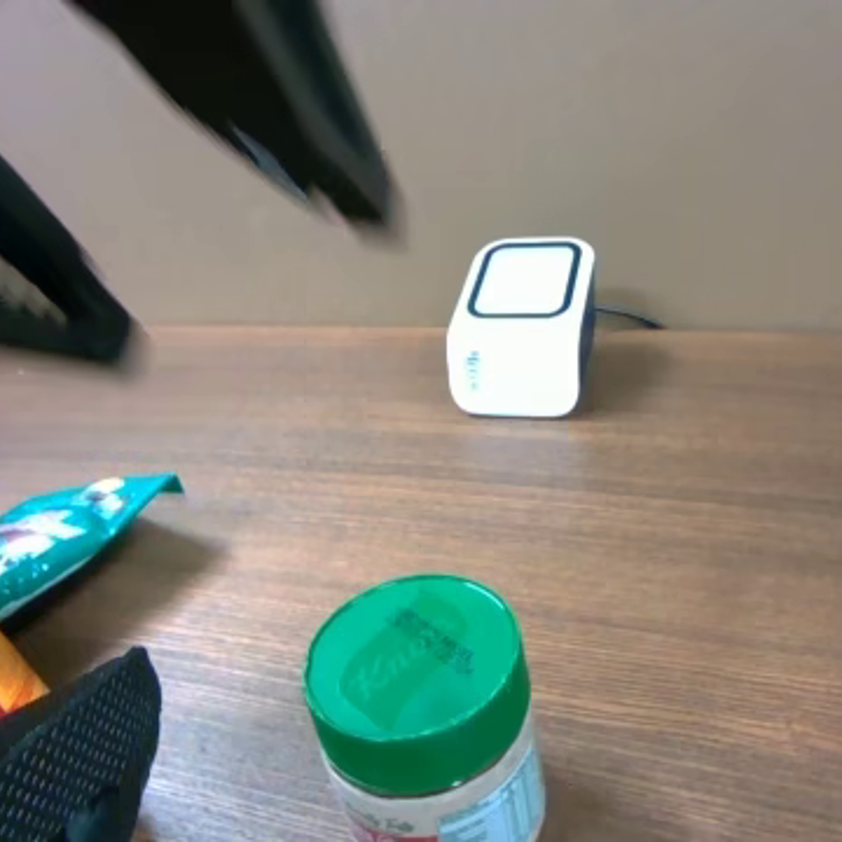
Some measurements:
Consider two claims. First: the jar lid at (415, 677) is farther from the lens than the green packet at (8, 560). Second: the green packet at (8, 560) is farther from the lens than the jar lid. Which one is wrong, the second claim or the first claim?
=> The first claim
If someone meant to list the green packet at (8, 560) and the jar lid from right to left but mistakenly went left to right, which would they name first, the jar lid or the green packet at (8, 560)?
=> The green packet
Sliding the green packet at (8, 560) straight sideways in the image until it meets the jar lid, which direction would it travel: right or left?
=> Right
